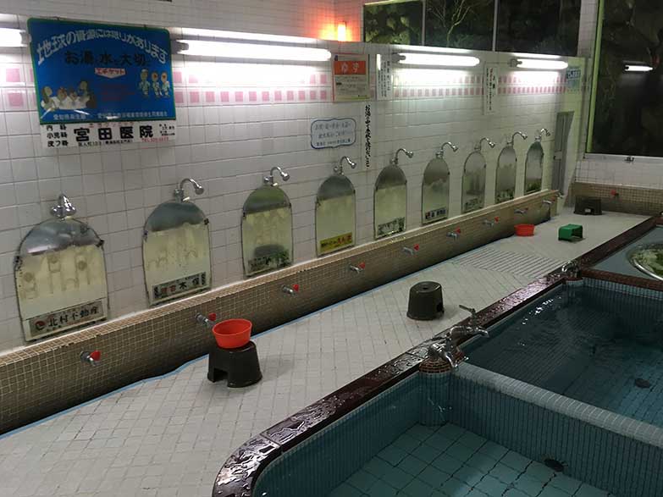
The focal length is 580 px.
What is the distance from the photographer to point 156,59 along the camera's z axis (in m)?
4.12

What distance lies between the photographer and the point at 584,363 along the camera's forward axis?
4.89 meters

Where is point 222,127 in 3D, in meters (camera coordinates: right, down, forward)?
(-0.87, -0.96, 4.64)

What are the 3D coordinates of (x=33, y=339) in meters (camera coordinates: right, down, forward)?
(-1.95, 0.59, 3.84)

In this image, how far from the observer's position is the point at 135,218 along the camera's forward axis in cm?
424

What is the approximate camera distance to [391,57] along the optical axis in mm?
5952

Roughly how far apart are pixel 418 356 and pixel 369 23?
875 centimetres

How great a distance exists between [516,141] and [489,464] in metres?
5.66

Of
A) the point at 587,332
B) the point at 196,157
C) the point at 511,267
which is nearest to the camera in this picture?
the point at 196,157

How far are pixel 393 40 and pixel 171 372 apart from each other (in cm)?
856

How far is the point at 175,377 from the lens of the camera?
14.4 ft

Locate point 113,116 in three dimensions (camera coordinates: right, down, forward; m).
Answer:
(-1.48, -0.90, 3.97)

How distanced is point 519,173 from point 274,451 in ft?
21.5

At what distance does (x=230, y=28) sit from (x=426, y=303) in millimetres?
6022

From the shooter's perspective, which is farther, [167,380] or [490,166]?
[490,166]

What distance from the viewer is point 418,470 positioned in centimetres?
352

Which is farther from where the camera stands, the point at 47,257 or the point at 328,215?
the point at 328,215

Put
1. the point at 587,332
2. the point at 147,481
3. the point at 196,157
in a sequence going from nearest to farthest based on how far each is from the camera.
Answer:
1. the point at 147,481
2. the point at 196,157
3. the point at 587,332

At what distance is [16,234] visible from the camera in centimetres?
368

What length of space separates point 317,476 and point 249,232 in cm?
231

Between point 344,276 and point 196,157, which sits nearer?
point 196,157

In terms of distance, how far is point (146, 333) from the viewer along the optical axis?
4.29 meters

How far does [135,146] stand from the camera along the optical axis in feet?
13.6
